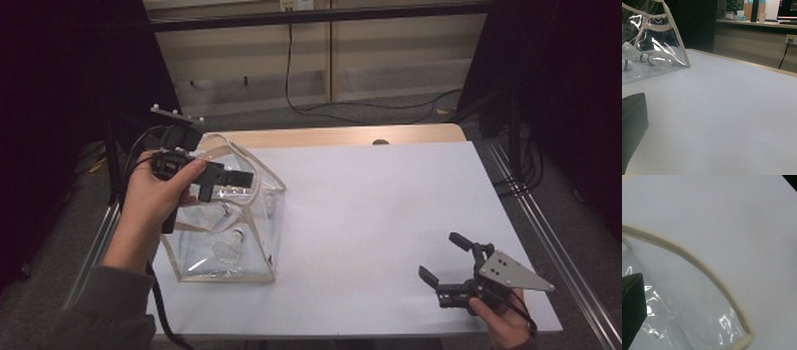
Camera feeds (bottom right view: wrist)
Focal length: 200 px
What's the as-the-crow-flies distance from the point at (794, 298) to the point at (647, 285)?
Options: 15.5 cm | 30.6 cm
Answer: 30.6 cm
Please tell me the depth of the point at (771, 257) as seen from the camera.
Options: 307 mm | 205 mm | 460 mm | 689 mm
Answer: 460 mm
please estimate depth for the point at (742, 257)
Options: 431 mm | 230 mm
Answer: 431 mm
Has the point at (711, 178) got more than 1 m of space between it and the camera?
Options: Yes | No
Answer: No
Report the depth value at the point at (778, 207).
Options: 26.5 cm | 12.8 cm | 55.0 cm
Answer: 55.0 cm
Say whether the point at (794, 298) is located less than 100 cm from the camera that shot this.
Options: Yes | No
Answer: Yes
